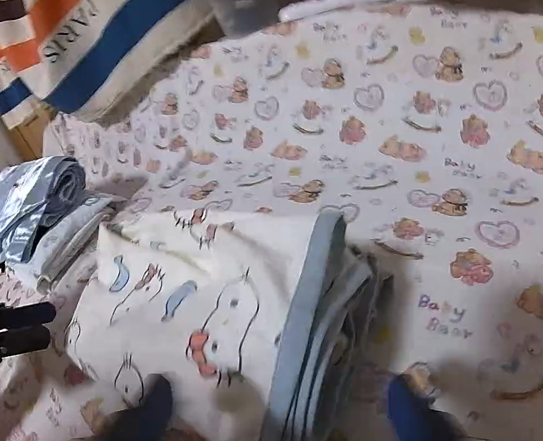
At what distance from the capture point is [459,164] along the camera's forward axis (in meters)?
0.29

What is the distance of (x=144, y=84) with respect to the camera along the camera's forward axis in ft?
1.68

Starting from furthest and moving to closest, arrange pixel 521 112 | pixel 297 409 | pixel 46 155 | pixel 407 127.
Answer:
pixel 46 155, pixel 407 127, pixel 521 112, pixel 297 409

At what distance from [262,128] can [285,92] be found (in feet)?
0.18

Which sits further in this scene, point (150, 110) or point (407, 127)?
point (150, 110)

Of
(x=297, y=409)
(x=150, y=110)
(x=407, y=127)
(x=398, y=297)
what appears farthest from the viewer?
(x=150, y=110)

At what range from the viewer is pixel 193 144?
0.49 meters

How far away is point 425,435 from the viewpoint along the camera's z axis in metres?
0.07

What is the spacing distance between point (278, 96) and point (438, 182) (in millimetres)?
225

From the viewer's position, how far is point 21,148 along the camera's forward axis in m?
1.30

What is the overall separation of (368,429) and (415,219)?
0.17 meters

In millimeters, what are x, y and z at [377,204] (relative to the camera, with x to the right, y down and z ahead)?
(89, -15, 279)

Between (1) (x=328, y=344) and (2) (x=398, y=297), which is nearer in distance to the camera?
(1) (x=328, y=344)

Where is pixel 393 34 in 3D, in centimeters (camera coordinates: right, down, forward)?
(12.3, -20.3, 30.7)

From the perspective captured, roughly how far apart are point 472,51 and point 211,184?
1.069 feet

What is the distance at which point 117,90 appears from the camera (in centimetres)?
49.6

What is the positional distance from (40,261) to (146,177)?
0.793ft

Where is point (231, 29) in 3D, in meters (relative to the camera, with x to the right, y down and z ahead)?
(-0.053, -0.257, 0.400)

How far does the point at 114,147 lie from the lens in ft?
2.01

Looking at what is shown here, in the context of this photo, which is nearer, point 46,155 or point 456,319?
point 456,319

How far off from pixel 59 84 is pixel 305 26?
1.344ft

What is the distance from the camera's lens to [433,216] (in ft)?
0.81

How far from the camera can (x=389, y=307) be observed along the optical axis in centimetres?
19.5
